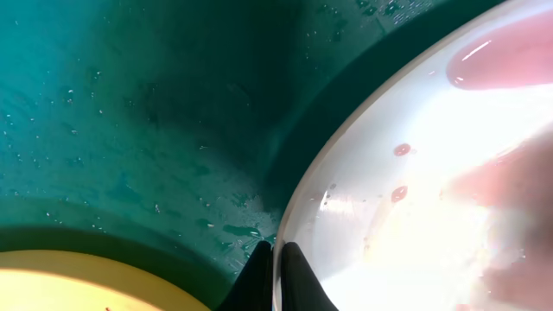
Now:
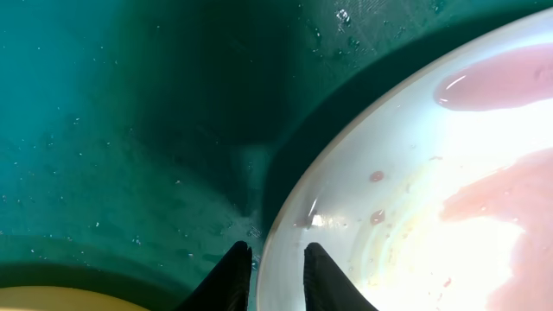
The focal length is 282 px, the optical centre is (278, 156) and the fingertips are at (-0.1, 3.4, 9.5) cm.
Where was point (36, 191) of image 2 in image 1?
[53, 151]
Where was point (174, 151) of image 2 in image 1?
[200, 113]
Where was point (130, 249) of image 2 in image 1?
[149, 216]
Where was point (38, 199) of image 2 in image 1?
[55, 159]
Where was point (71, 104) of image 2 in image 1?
[91, 55]
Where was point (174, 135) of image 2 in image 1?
[201, 95]
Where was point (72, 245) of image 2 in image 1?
[88, 210]
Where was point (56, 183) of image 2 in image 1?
[75, 143]
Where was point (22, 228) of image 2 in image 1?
[38, 189]
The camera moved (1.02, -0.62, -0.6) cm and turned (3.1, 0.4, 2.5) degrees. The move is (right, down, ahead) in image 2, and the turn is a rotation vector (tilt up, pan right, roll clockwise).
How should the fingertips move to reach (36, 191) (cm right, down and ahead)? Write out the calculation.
Match in image 1: (53, 151)
Lens distortion: small
With the camera's turn undone = (53, 151) rotated by (-3.1, -0.4, -2.5) degrees = (50, 176)
Parallax in y = 176 - 191 = -15 px
Pixels from centre = 176 - 156 = 20 px
Depth = (focal length × move down - pixels from centre × move ahead) / parallax = (282 × (-0.62) - 20 × (-0.6)) / (-15) = (-174.84 - (-12)) / (-15) = -162.84 / (-15) = 10.9 cm
Right of the camera ≈ -9.5 cm
Down from the camera ≈ 1.4 cm
Offset = (right, down, depth) - fingertips = (-9.5, 1.4, 10.9) - (-0.1, 3.4, 9.5) = (-9.4, -2.0, 1.4) cm
Between the fingers? no
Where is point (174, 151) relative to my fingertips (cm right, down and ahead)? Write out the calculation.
Match in image 1: (200, 113)
Lens distortion: small
With the camera's turn undone = (200, 113) rotated by (-3.1, -0.4, -2.5) degrees = (197, 132)
Parallax in x = 197 - 174 = 23 px
Pixels from centre = 197 - 278 = -81 px
Depth = (focal length × move right - pixels from centre × move ahead) / parallax = (282 × 1.02 - (-81) × (-0.6)) / 23 = (287.64 - 48.6) / 23 = 239.04 / 23 = 10.4 cm
Right of the camera = (x - centre x) × depth / focal length = (174 - 278) × 10.4 / 282 = -3.8 cm
Down from the camera = (y - centre y) × depth / focal length = (151 - 156) × 10.4 / 282 = -0.2 cm
Offset = (right, down, depth) - fingertips = (-3.8, -0.2, 10.4) - (-0.1, 3.4, 9.5) = (-3.7, -3.6, 0.9) cm
Between the fingers? no
